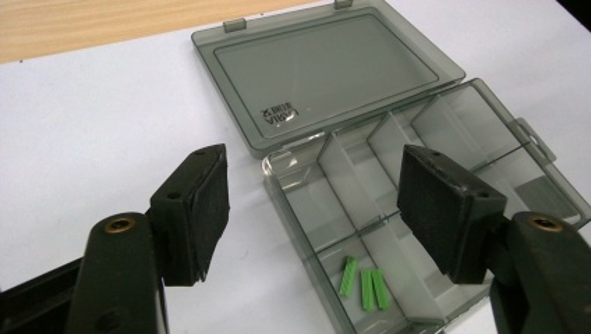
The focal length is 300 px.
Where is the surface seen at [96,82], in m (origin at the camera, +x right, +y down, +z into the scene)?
(-0.152, -0.064, 0.230)

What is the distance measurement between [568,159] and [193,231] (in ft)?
1.16

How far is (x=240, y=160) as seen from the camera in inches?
8.83

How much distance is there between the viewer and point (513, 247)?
65 mm

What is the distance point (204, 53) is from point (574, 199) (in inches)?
11.84

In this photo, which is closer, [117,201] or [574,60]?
[117,201]

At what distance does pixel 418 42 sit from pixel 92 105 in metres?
0.29

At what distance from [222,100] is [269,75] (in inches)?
1.81

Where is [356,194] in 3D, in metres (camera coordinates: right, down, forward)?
(0.041, 0.018, 0.197)

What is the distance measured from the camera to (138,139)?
21.7 centimetres

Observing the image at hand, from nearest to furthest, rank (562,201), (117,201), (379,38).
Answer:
(117,201), (562,201), (379,38)

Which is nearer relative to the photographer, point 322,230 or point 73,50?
point 322,230

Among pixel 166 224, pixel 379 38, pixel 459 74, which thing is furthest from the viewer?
pixel 379 38

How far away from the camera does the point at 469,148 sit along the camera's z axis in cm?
22.0

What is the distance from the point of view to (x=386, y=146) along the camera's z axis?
0.747 ft

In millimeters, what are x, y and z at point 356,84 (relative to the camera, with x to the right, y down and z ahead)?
(55, -73, 268)

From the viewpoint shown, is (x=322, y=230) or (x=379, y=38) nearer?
(x=322, y=230)

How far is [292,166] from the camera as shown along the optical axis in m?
0.23

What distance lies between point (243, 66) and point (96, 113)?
0.12 meters

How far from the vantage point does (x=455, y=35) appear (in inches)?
12.95

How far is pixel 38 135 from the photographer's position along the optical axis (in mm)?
205

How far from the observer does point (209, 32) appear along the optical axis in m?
0.26

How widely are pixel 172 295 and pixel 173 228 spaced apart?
13.3 cm
